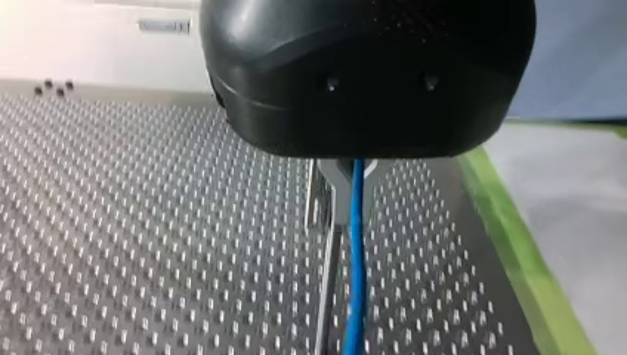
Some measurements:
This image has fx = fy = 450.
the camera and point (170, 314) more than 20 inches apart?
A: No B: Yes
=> A
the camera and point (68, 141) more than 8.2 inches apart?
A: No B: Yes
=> B
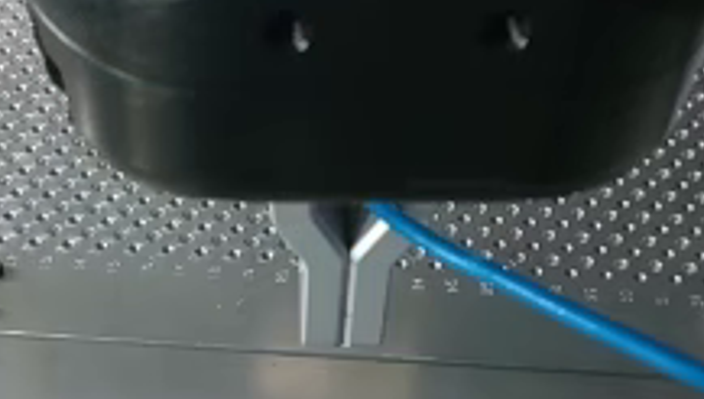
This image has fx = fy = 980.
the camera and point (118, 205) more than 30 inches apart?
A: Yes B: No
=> B
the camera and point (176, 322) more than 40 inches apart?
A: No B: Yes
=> A
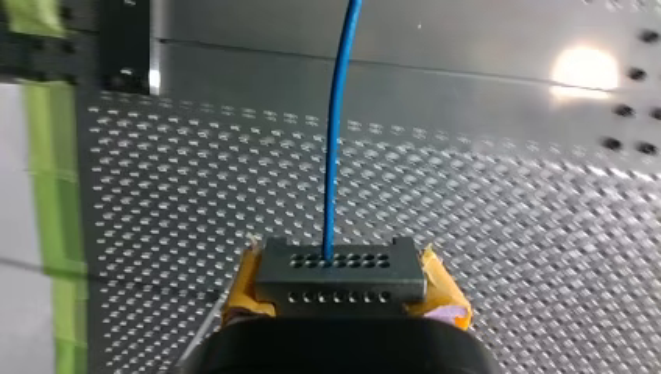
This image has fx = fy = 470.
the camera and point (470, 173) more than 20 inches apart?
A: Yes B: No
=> B
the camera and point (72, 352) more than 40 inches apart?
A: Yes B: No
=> B
